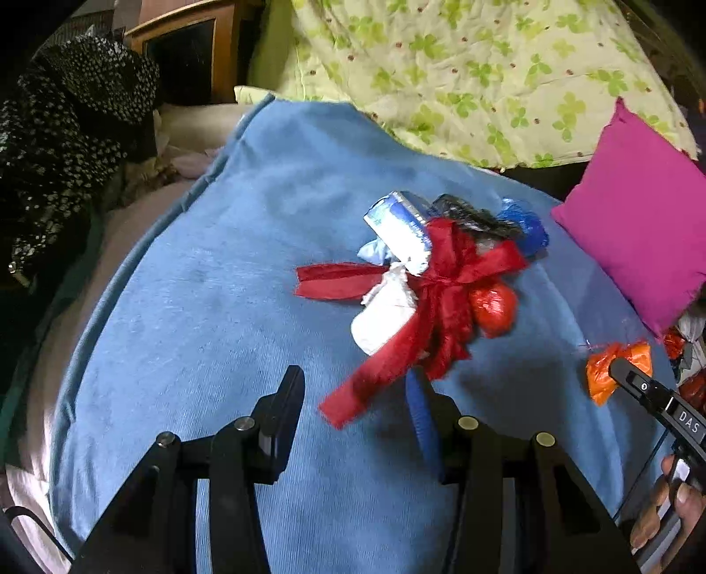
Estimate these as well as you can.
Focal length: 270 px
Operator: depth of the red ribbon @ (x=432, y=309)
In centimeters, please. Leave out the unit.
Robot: 18.2
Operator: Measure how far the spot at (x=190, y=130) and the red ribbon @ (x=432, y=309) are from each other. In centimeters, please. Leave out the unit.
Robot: 62.3
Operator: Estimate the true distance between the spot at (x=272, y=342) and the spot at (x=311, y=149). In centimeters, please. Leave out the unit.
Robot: 37.5
